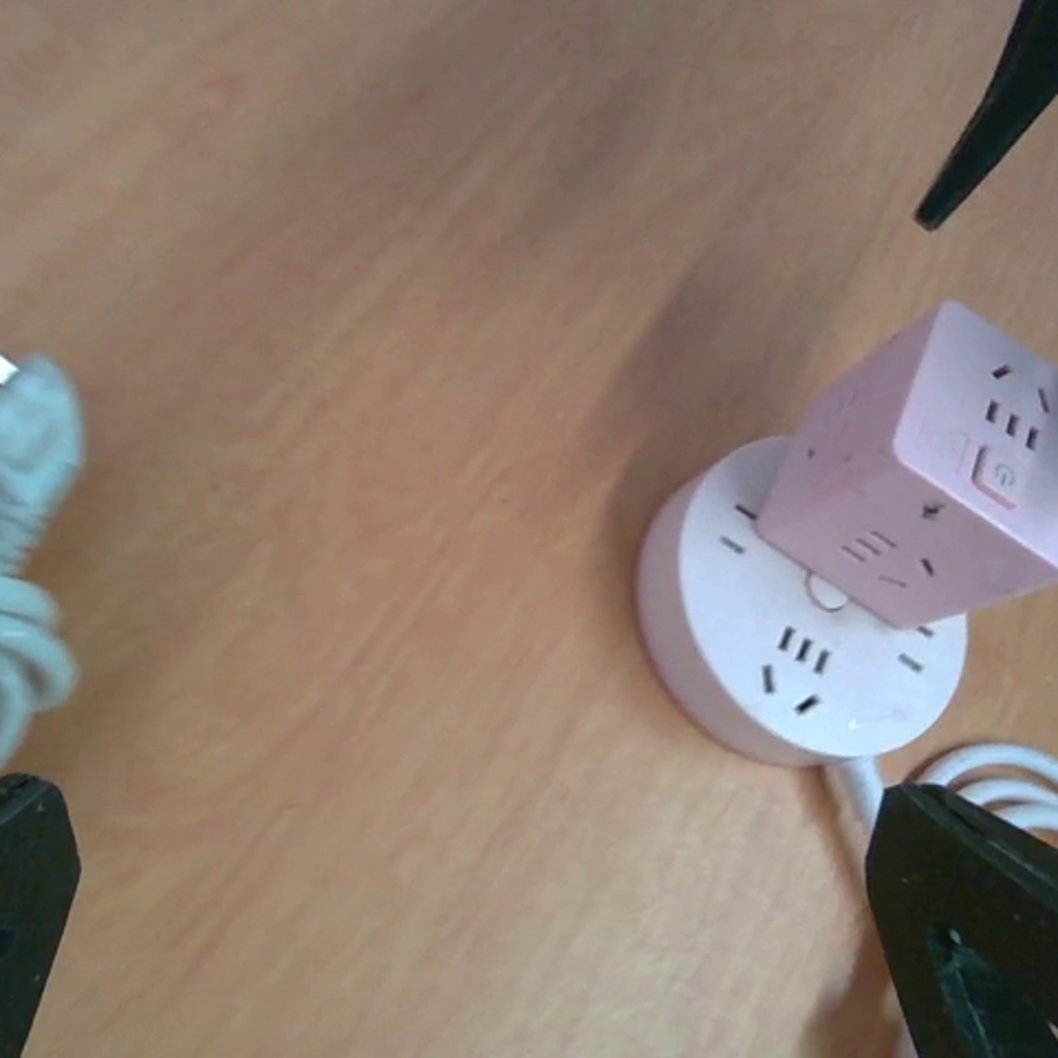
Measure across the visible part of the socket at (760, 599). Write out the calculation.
Physical size ≈ 9.8 cm
Endpoints: (666, 503), (903, 743)
Size in pixels = √((903 − 666)² + (743 − 503)²) = 337 px
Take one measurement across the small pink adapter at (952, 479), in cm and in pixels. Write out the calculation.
Physical size ≈ 8.1 cm
Endpoints: (868, 606), (1036, 355)
Size in pixels = √((1036 − 868)² + (606 − 355)²) = 302 px
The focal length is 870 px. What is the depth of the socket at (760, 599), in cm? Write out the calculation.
Depth = focal length × physical size ÷ size in pixels = 870 × 9.8 ÷ 337 = 25.3 cm
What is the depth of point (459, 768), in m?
0.244
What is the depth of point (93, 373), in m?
0.253
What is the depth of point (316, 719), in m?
0.238
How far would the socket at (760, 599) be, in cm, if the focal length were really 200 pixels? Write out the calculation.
Depth = focal length × physical size ÷ size in pixels = 200 × 9.8 ÷ 337 = 5.8 cm
